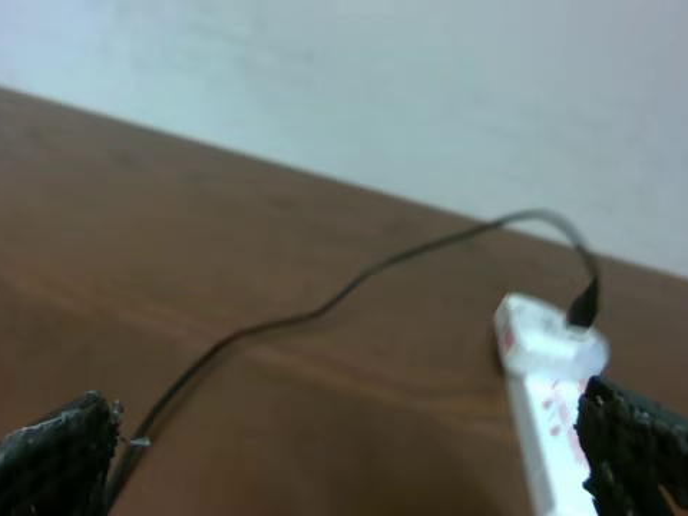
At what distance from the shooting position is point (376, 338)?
1.233 feet

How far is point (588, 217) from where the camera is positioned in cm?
59.6

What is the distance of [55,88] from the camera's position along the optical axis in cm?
61.8

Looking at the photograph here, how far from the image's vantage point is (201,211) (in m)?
0.480

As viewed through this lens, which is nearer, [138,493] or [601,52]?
[138,493]

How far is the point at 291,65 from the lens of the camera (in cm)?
55.8

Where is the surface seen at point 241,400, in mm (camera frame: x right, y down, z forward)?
(-66, 92, 297)

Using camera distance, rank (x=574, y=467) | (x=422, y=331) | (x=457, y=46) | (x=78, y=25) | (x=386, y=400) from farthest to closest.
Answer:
(x=78, y=25), (x=457, y=46), (x=422, y=331), (x=386, y=400), (x=574, y=467)

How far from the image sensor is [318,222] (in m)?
0.514

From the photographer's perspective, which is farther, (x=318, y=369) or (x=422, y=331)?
(x=422, y=331)

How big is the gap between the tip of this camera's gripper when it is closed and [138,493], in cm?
19.5

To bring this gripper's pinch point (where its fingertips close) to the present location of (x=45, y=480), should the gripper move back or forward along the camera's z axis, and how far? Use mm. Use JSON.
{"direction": "back", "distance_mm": 25}

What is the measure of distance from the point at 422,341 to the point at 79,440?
33.0cm

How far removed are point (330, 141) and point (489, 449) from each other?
0.416 meters

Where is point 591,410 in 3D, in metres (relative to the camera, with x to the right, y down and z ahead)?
(0.048, 0.029, 0.090)

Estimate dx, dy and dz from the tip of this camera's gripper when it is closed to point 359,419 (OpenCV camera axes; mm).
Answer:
(12, 72, 212)

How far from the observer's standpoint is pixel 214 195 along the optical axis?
0.512 meters

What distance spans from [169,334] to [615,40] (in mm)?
533

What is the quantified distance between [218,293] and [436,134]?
34.3 cm

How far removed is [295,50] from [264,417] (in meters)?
0.432

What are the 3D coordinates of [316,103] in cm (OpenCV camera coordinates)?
(-3.5, -19.2, 57.6)

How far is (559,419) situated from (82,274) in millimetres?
365

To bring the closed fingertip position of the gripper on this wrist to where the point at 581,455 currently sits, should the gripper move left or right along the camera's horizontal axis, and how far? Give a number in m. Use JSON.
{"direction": "right", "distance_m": 0.149}

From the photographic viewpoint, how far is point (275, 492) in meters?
0.253

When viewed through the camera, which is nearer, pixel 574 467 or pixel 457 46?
pixel 574 467

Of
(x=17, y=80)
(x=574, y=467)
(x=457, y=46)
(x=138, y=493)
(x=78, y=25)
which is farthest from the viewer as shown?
(x=17, y=80)

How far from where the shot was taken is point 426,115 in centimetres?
56.4
